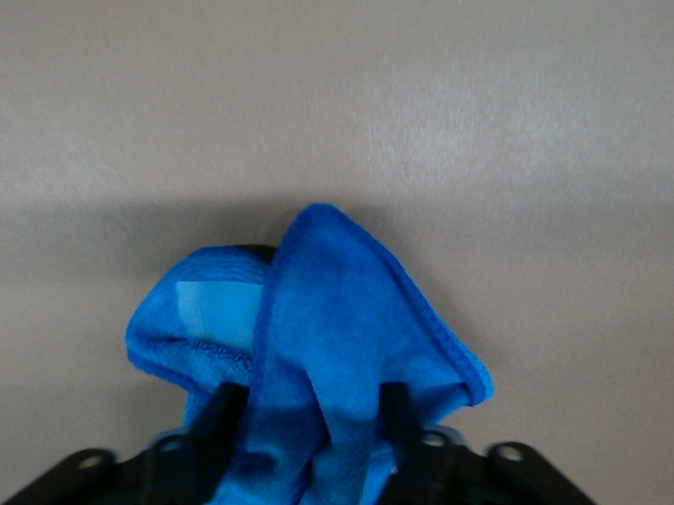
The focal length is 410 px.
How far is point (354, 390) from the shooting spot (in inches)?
5.05

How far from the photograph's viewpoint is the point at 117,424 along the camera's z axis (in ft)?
0.519

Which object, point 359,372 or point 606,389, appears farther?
point 606,389

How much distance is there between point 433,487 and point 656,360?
0.378ft

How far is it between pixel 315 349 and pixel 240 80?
0.093 m

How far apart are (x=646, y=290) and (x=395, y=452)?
10.6cm

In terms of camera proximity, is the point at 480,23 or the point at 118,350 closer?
the point at 480,23

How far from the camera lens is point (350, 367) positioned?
0.420 ft

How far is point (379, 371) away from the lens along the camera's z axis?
130 millimetres

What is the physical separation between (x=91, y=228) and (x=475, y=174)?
0.453ft

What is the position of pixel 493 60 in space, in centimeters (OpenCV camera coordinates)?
(5.1, -6.4, 13.4)

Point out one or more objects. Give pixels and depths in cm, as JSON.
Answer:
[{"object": "cloth", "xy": [325, 346], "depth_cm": 12.8}]

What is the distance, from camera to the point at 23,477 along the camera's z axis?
164 millimetres

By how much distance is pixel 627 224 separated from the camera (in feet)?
0.464

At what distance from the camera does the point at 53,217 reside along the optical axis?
146mm

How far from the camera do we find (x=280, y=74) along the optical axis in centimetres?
13.7

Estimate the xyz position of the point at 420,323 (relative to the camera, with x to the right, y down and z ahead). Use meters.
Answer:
(0.028, 0.024, 0.138)
